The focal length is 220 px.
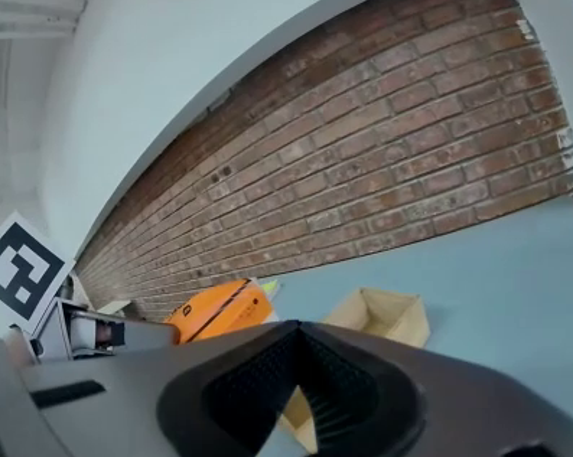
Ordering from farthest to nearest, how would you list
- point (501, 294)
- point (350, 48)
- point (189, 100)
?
point (189, 100) > point (350, 48) > point (501, 294)

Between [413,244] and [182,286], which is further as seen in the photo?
[182,286]

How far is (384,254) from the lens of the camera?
60.3cm

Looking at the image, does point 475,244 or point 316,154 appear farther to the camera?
point 316,154

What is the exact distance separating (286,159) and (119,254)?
168.9 centimetres

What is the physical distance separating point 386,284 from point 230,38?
2.469ft

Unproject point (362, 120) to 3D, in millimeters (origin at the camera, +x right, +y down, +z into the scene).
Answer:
(204, -293, 530)

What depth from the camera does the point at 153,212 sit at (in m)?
1.106

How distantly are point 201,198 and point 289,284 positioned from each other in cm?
51.7

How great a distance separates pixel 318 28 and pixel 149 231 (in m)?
1.285

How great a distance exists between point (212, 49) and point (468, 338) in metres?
0.860

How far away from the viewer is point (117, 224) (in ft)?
4.581

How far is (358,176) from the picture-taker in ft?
1.930

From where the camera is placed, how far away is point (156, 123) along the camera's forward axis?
0.691 metres

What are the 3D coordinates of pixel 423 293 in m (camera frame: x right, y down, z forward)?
(0.266, 0.131, 0.375)

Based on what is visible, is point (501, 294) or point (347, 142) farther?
point (347, 142)

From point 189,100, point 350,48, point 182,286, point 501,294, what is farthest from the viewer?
point 182,286

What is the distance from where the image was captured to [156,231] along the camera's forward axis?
1152mm

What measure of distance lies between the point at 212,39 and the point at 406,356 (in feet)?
2.519

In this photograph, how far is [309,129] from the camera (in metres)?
0.602

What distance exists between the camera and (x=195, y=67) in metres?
0.545

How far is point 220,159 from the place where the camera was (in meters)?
0.786

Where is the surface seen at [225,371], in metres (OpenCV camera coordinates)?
(-0.020, 0.047, 0.065)
